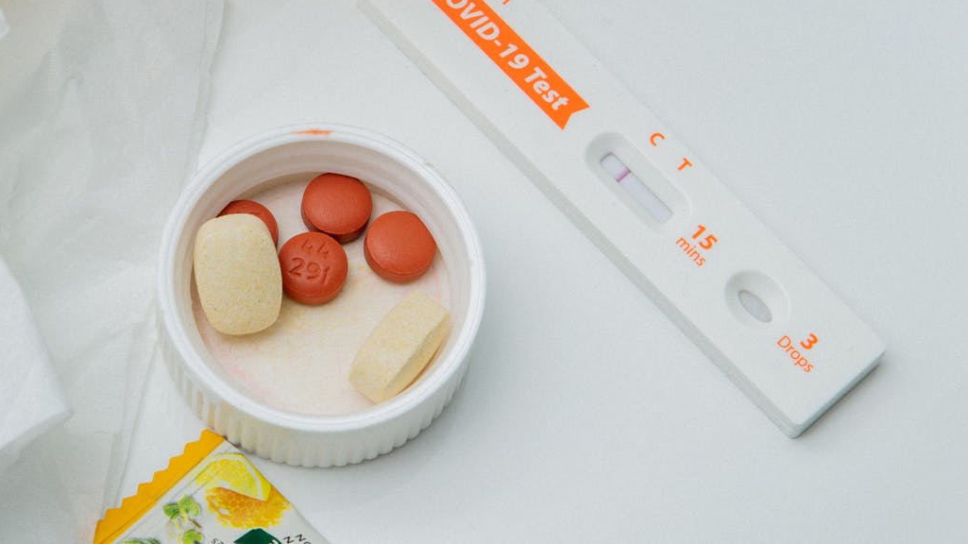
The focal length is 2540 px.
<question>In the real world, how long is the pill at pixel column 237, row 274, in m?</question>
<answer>0.016m</answer>
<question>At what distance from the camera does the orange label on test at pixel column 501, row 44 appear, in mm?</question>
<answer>361mm</answer>
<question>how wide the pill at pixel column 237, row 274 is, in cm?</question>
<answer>1.1cm</answer>
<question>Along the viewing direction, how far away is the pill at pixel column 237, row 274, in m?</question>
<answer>0.331m</answer>
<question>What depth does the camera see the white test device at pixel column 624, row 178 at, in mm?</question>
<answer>357mm</answer>
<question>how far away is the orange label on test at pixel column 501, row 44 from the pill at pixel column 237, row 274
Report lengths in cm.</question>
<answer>5.6cm</answer>
